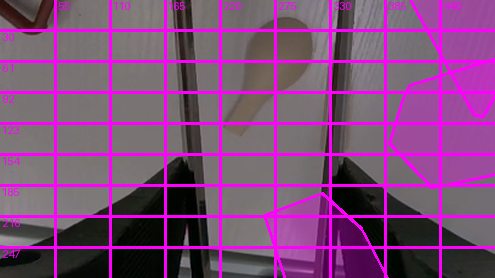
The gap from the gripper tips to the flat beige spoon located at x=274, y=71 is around 13cm.
